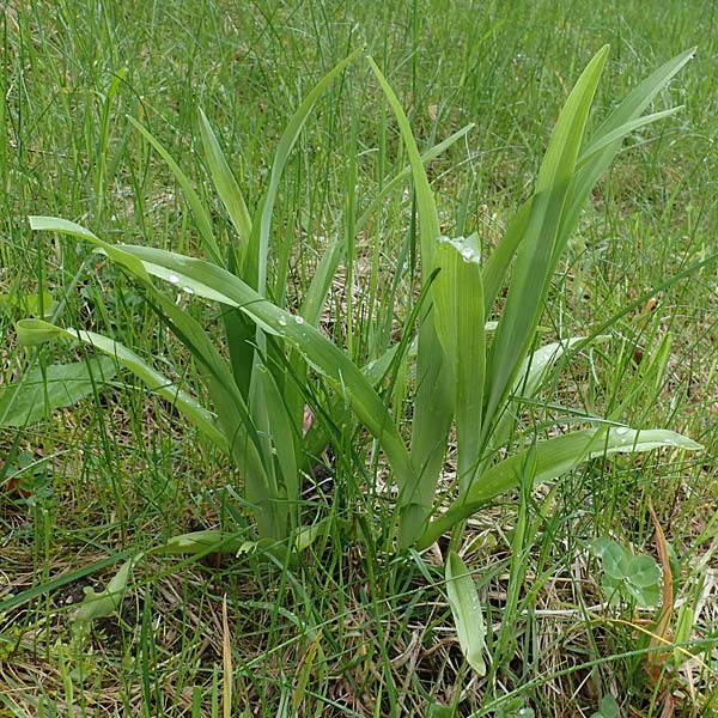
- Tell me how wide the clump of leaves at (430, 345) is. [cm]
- 25.2 cm.
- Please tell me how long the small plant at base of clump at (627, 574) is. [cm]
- 3.6 cm.
